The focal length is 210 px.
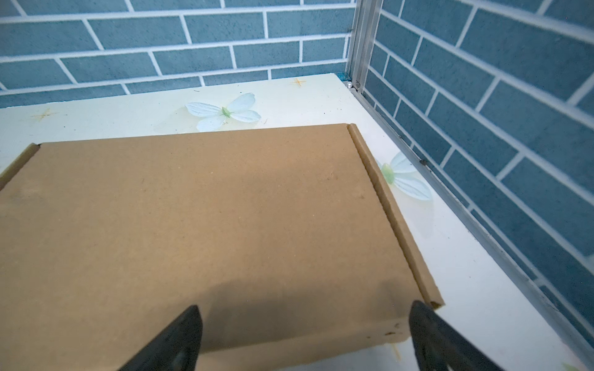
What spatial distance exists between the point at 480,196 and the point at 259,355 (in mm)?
295

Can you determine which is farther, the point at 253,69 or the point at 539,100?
the point at 253,69

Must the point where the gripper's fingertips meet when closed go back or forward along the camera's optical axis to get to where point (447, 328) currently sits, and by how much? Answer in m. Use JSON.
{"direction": "back", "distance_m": 0.018}

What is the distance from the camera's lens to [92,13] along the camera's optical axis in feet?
0.955

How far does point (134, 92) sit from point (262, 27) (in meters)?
0.249

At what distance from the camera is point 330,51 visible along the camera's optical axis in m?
0.418

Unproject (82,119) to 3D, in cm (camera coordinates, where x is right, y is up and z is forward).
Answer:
(-31.0, 10.0, 29.6)

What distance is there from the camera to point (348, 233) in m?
0.137

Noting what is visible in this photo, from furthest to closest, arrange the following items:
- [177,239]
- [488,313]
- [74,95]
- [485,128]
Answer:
[74,95]
[485,128]
[488,313]
[177,239]

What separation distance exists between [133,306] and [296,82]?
379mm

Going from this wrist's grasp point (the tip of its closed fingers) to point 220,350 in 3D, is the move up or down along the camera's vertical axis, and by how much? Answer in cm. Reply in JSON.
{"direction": "down", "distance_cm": 1.8}

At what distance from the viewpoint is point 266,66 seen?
1.321 feet

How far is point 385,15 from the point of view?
0.357 m

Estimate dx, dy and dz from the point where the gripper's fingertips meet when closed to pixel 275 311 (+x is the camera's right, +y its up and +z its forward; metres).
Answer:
(-0.013, -0.006, 0.014)

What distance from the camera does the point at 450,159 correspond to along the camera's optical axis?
0.288 meters

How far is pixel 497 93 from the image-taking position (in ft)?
0.719

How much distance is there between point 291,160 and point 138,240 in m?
0.117

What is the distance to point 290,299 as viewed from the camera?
11.2cm

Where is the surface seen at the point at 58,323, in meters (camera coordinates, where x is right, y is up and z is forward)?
(-0.119, -0.059, 0.102)

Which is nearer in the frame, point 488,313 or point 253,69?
point 488,313

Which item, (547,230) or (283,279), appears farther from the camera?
(547,230)

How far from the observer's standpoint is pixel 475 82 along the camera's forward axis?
0.781 ft

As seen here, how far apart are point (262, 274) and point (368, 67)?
448mm

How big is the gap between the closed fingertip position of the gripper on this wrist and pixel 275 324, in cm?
1.9

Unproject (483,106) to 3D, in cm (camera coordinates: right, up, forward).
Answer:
(20.3, 9.2, 23.5)

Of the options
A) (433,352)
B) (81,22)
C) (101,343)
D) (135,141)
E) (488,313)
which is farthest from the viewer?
(81,22)

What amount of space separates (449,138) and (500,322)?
0.692ft
